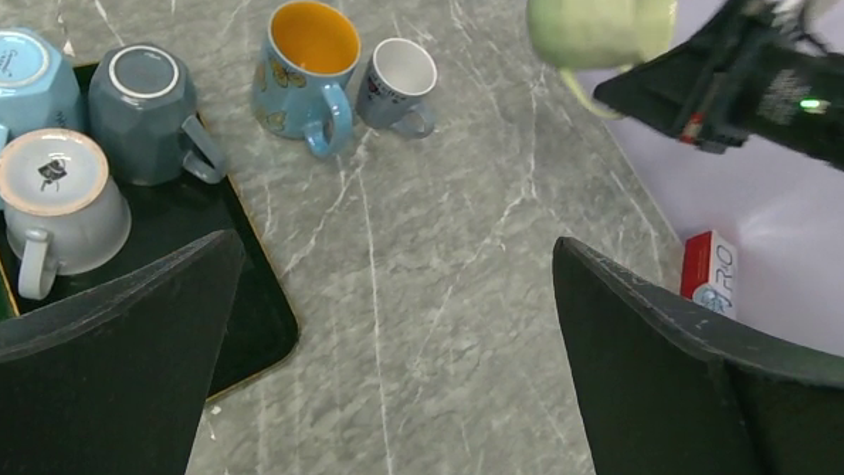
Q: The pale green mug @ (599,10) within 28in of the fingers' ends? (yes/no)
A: yes
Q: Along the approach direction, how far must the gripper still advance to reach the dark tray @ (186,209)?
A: 21.0cm
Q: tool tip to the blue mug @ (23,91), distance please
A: 35.2cm
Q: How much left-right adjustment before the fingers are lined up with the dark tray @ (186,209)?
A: 20.1cm to the left
